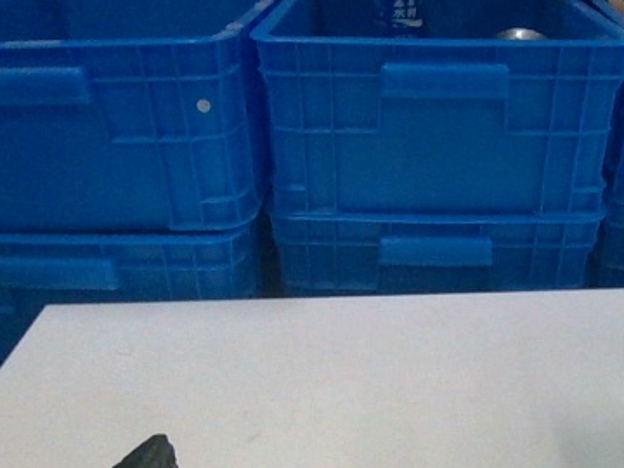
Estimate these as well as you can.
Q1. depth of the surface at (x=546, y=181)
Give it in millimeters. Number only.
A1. 614

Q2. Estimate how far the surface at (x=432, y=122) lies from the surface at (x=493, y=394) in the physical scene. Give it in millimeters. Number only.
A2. 239

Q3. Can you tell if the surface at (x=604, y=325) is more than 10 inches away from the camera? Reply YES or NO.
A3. YES

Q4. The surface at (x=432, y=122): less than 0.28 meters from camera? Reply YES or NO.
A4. NO

